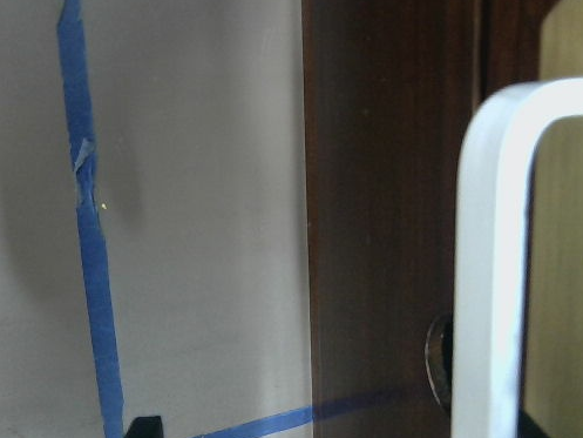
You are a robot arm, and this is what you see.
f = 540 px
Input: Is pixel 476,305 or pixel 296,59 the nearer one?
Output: Pixel 476,305.
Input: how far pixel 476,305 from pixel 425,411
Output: 3.2 in.
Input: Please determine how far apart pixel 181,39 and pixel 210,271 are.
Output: 4.1 in.
